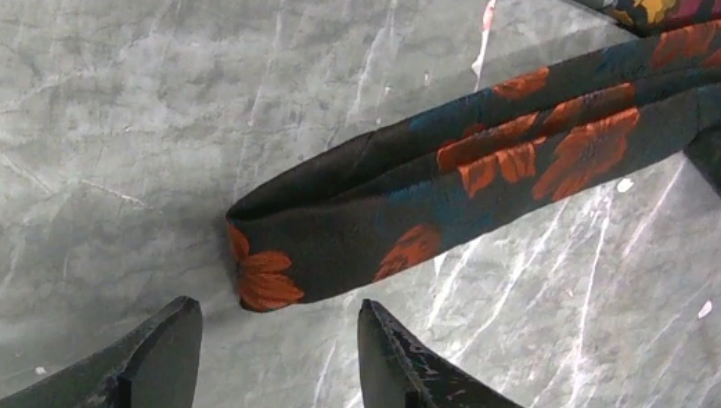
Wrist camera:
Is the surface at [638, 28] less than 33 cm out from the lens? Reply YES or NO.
YES
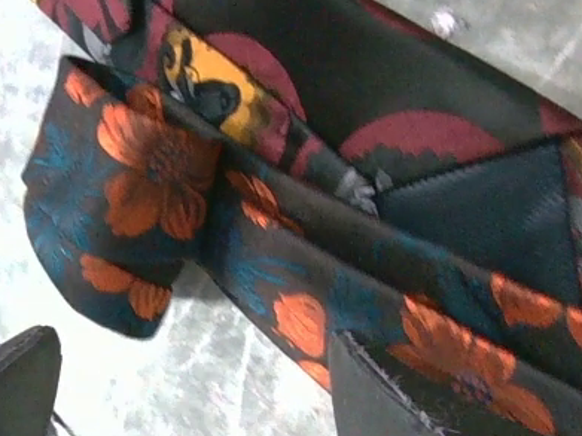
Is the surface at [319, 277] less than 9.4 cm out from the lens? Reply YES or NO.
NO
